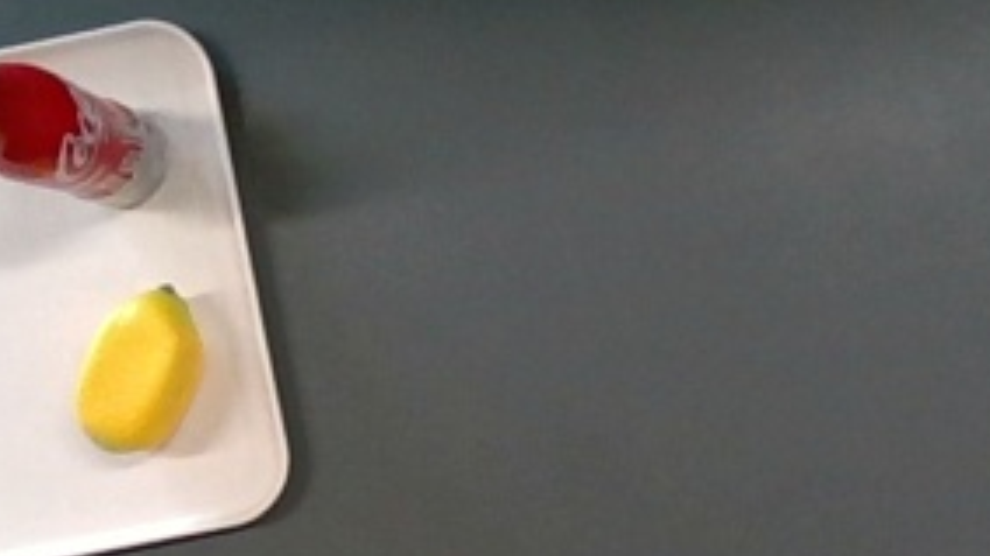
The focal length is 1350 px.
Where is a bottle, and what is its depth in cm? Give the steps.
Location: (15, 117)
Edges: (5, 176), (47, 72)
Size in the image = √((47 - 5)² + (176 - 72)²) = 112 px
Real size ≈ 4.8 cm
Distance from the camera = focal length · real size / size in the image = 1350 · 4.8 / 112 = 57.9 cm
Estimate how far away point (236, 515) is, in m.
0.70
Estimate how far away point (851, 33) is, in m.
0.71
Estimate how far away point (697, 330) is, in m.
0.71
